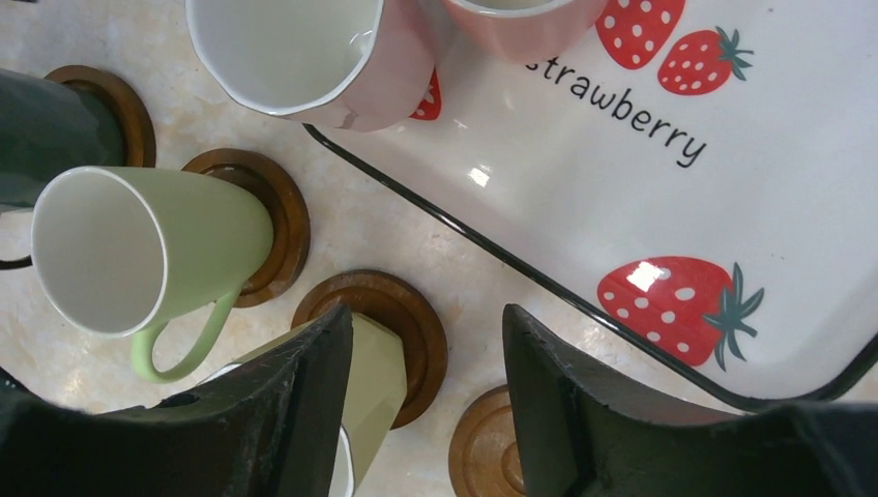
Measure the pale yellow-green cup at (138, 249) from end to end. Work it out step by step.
True size ~ 9.1 cm
Edges: (89, 331), (186, 172)
Size in pixels = sqrt((186 - 89)**2 + (331 - 172)**2) = 186 px
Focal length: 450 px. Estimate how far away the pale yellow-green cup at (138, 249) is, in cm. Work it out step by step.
Depth = focal length * true size / size in pixels = 450 * 9.1 / 186 = 22.0 cm
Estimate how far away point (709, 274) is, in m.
0.246
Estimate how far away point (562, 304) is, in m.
0.270
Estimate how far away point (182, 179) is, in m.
0.235
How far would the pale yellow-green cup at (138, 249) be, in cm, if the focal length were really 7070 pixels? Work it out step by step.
Depth = focal length * true size / size in pixels = 7070 * 9.1 / 186 = 345.9 cm
